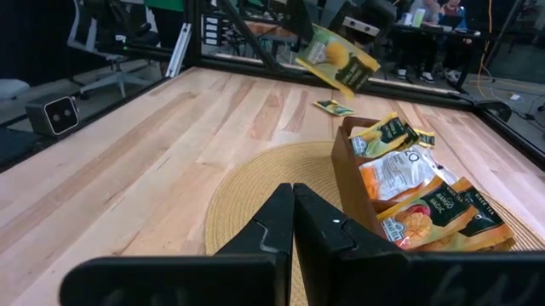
Q1. Could you tell me the width of the yellow-green tea packet at (337, 62)? No need to be exact.
A1. 4 centimetres.

Q2. What's the end-to-end length of the yellow-green tea packet at (337, 62)? No need to be exact.
A2. 7 centimetres.

Q3. I'm trying to tell which is farther from the camera, the orange packet at (434, 213) or the yellow-green tea packet at (337, 62).
A3. The yellow-green tea packet.

